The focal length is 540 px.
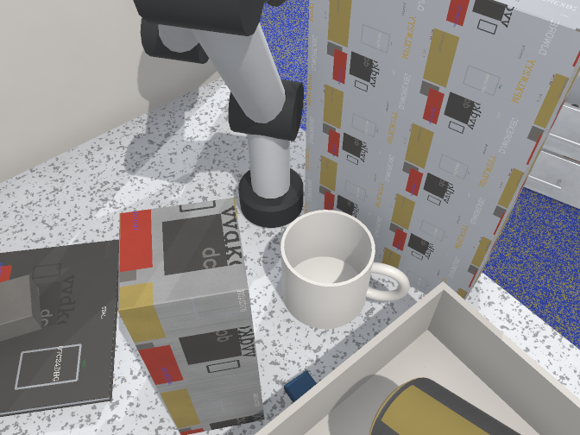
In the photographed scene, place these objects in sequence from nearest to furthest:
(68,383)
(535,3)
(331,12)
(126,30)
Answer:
(535,3) < (331,12) < (68,383) < (126,30)

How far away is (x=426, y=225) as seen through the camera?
470mm

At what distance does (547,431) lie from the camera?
0.438 m

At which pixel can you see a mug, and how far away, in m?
[331,260], 0.560 m

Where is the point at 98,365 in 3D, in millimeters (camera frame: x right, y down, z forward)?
(-168, 131, 485)

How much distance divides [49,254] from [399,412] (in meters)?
0.388

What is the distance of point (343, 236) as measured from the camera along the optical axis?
0.530 m

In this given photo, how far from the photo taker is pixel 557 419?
420 mm

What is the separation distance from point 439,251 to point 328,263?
122mm

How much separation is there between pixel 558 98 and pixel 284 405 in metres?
0.322

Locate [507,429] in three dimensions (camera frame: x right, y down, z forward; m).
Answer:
(0.134, 0.130, 0.330)

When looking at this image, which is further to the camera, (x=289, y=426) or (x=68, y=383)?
(x=68, y=383)

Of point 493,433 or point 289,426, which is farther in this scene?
point 289,426

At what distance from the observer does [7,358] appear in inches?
19.29

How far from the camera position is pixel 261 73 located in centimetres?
39.0

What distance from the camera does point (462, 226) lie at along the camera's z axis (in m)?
0.444

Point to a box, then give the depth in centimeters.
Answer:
(192, 312), 30.6 centimeters

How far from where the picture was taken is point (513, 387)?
17.54 inches

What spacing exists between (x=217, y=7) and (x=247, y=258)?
32.7cm
